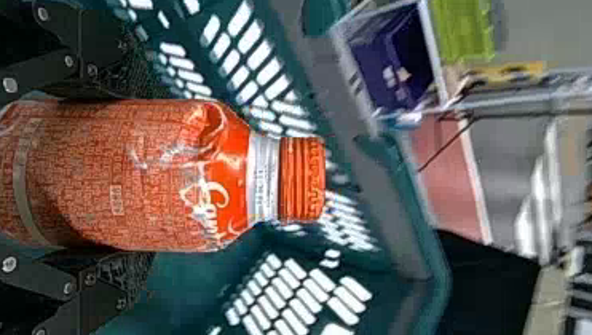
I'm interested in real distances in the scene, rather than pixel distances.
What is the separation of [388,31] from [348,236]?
4.429ft

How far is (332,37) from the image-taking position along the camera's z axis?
0.20 m

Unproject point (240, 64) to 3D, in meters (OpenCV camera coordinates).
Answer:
(-0.043, -0.078, 0.262)

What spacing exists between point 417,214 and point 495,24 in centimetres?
164.3

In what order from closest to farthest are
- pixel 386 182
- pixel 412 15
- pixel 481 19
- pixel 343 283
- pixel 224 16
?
pixel 224 16
pixel 386 182
pixel 343 283
pixel 481 19
pixel 412 15

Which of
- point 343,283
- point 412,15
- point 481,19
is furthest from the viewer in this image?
point 412,15

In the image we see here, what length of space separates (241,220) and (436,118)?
2823mm

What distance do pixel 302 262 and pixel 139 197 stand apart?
1.045ft

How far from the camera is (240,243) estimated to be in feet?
1.48

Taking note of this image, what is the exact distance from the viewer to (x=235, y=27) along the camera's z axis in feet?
0.78

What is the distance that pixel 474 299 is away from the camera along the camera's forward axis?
206.7cm

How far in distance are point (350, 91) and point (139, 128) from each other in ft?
0.45

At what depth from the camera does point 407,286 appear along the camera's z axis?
326 mm

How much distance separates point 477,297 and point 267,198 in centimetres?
234.2

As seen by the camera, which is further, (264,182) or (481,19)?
(481,19)

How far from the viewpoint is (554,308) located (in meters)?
1.97

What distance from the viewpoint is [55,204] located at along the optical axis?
0.13 m

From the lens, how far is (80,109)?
13.9cm

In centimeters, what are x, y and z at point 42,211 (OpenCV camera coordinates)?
(-10.0, 1.7, 13.0)

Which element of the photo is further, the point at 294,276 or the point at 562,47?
the point at 562,47

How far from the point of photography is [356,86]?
22.4 cm

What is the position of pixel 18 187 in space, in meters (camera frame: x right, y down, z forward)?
(-0.109, 0.008, 0.130)

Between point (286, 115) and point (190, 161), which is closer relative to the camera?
point (190, 161)
